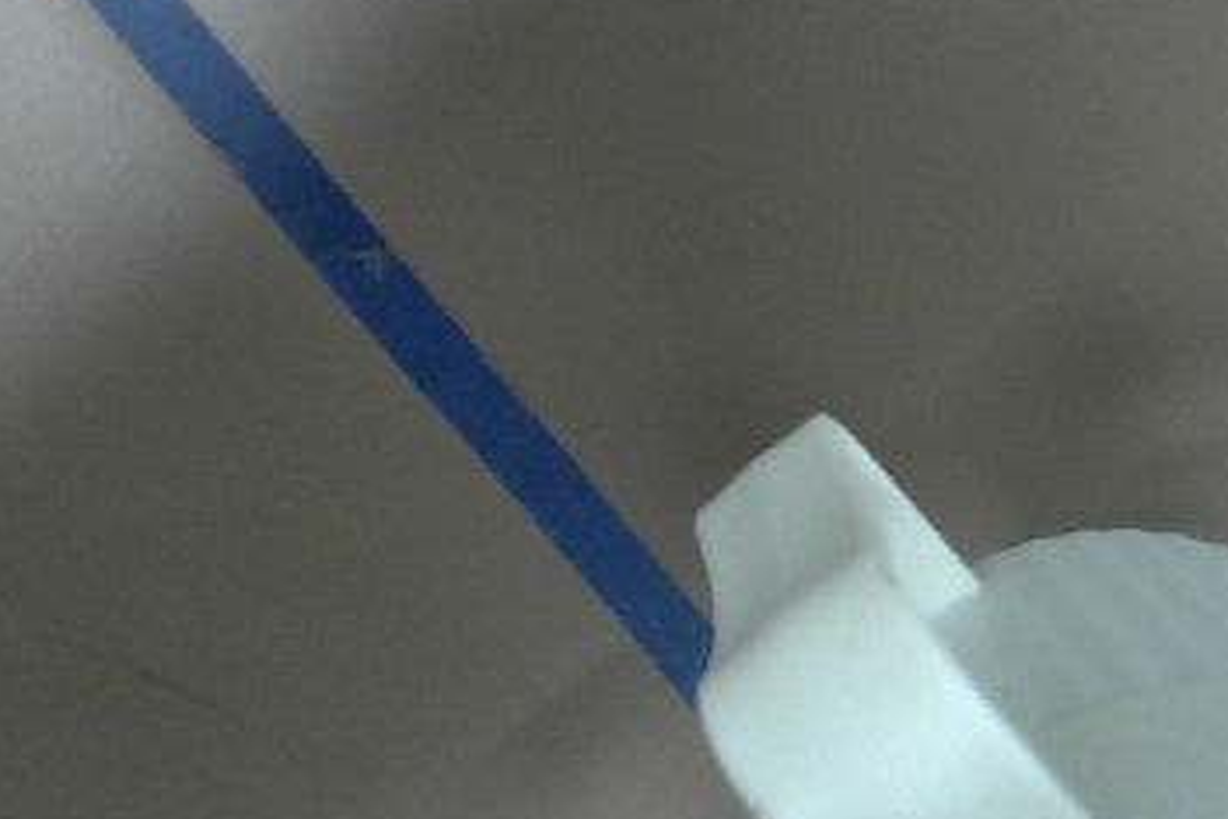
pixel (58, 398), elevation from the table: 0.0 cm
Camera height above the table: 22.2 cm
